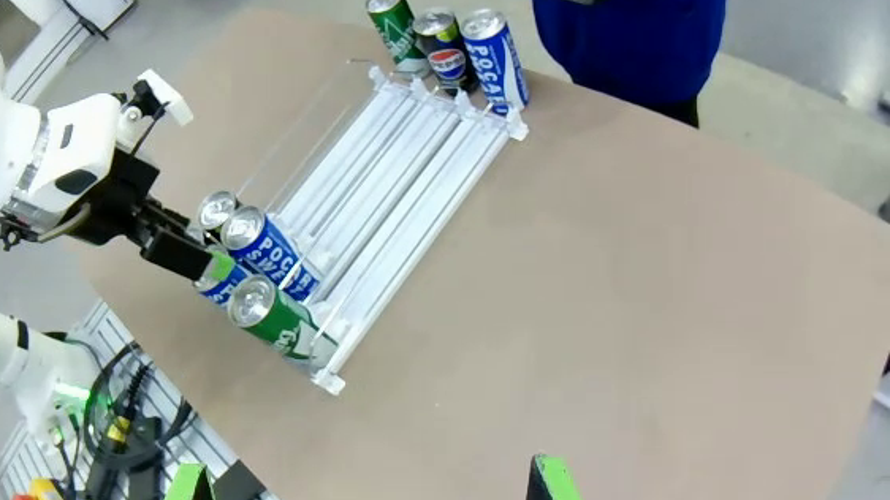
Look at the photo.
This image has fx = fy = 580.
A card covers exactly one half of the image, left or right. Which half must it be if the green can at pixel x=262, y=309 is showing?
right
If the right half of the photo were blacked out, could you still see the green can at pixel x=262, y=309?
yes
